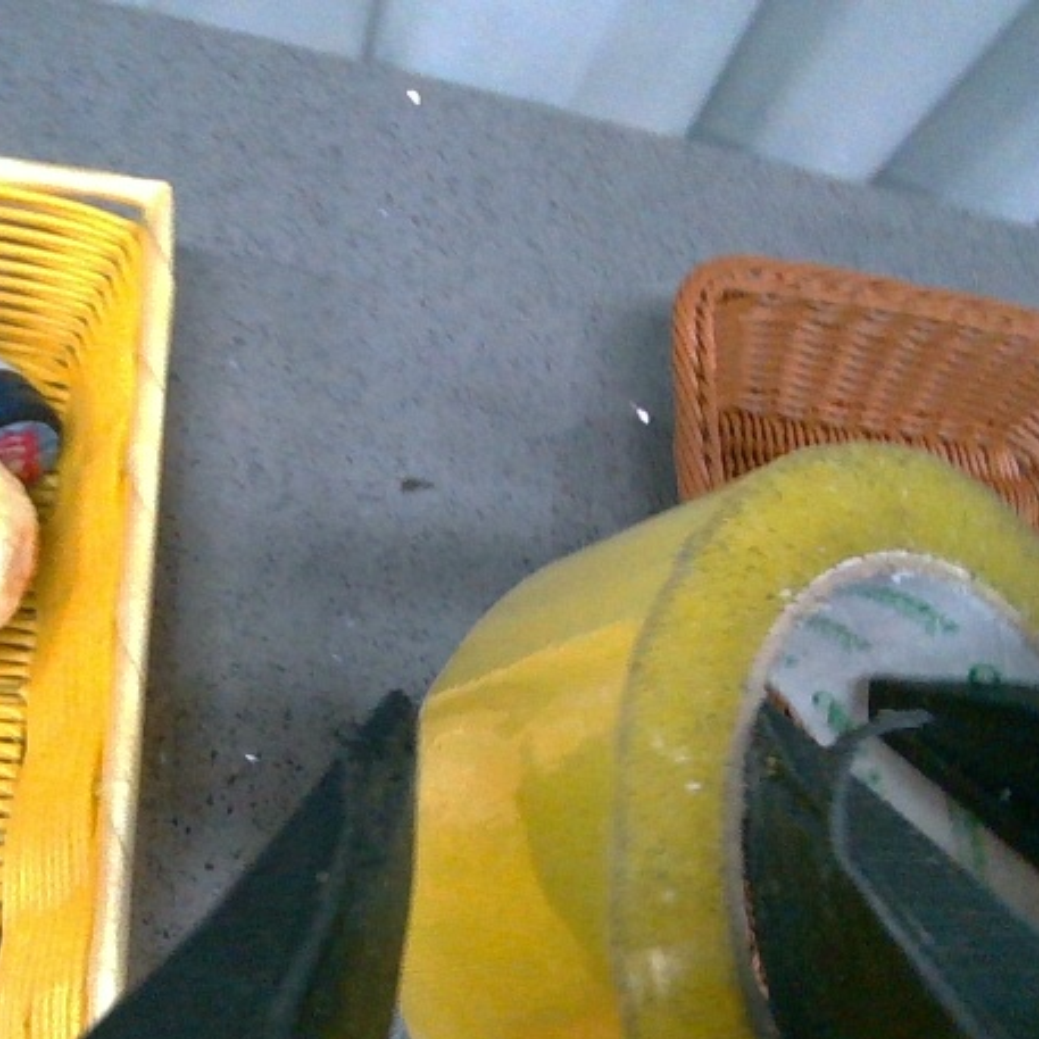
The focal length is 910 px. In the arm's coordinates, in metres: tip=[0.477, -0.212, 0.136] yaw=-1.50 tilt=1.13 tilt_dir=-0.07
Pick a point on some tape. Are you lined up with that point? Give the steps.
Tape: pixel (546, 771)
Going straight down, the gripper lands at: (567, 723)
Error right in the picture ≈ -0.002 m
Error up in the picture ≈ -0.006 m
Picture right, in the arm's axes = (cos(yaw), sin(yaw)) = (cos(-1.50), sin(-1.50)) = (0.071, -0.997)
Picture up, in the arm's axes = (-sin(yaw), cos(yaw)) = (0.997, 0.071)
Move = error right × picture right + error up × picture up = -0.002 × (0.071, -0.997) + (-0.006) × (0.997, 0.071) = (-0.006, 0.002) m
Goal = tip + move = (0.477, -0.212) + (-0.006, 0.002) = (0.471, -0.210) m
Distance to move = √((-0.006)² + 0.002²) = 0.006 m
Lined up (within 0.02 m)? 0.006 < 0.02, so yes
